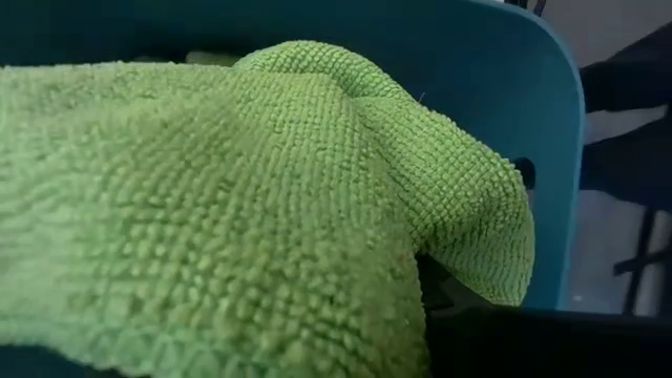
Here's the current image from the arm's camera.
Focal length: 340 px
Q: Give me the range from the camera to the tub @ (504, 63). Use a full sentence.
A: The estimated depth of the tub @ (504, 63) from the camera is 17.7 centimeters.
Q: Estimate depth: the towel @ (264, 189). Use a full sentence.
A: In camera coordinates, the towel @ (264, 189) has a depth of 5.9 centimeters.
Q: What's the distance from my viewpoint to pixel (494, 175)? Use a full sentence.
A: The camera is separated from pixel (494, 175) by 8.5 centimeters.
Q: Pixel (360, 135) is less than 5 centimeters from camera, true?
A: No
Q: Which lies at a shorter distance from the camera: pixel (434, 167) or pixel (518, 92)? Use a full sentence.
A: Out of pixel (434, 167) and pixel (518, 92), closest to the camera is pixel (434, 167).
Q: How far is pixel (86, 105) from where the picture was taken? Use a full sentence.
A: Seen from the camera, pixel (86, 105) lies at a depth of 6.5 centimeters.
